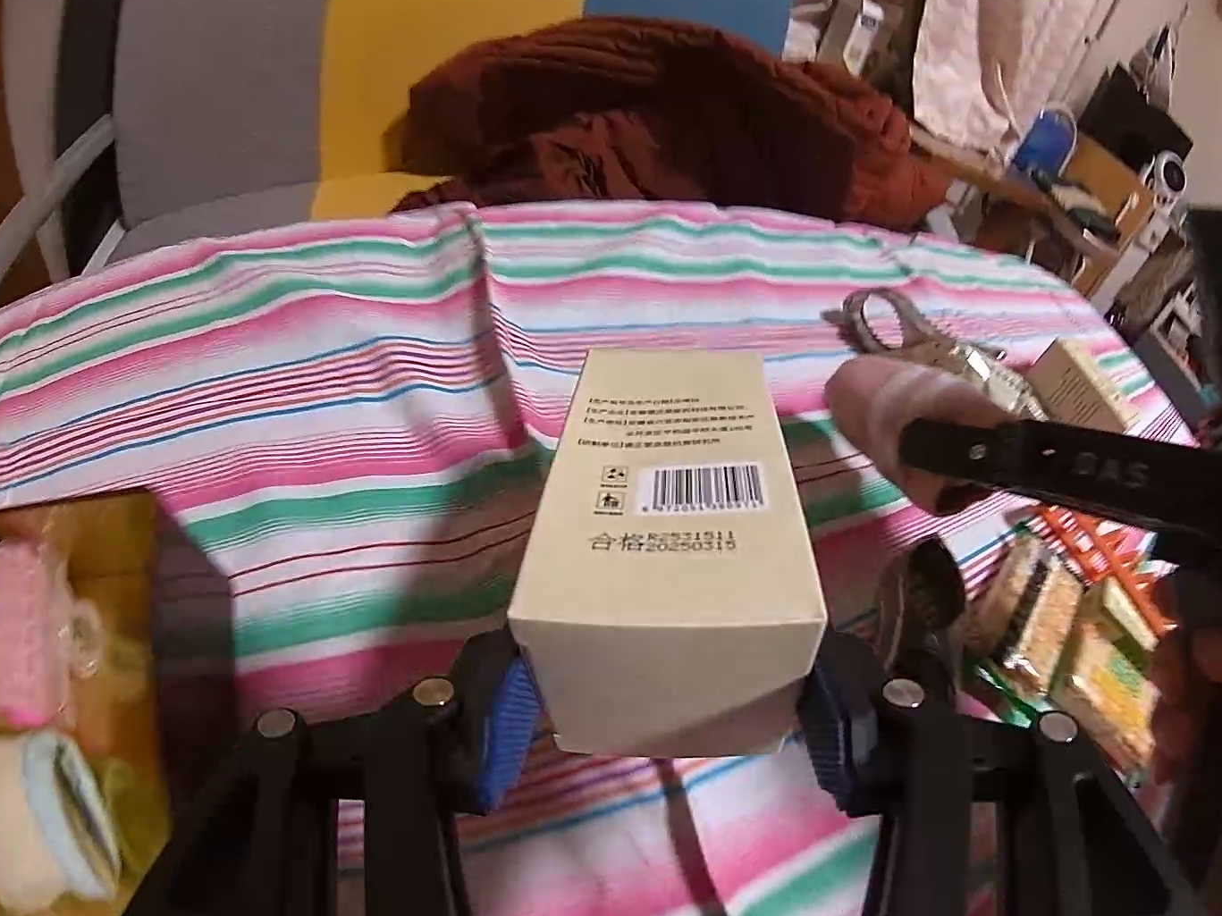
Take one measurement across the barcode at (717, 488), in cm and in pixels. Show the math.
Actual span ≈ 2.5 cm
Edge pixels: (641, 492), (763, 486)
Apparent span = sqrt((763 - 641)^2 + (492 - 486)^2) = 122 px
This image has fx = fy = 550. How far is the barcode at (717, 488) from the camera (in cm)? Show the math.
Distance = focal length * actual span / apparent span = 550 * 2.5 / 122 = 11.3 cm
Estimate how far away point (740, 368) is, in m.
0.148
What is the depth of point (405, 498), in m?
0.193
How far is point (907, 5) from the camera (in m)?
0.849
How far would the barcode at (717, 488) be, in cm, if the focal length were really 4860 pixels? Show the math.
Distance = focal length * actual span / apparent span = 4860 * 2.5 / 122 = 99.6 cm
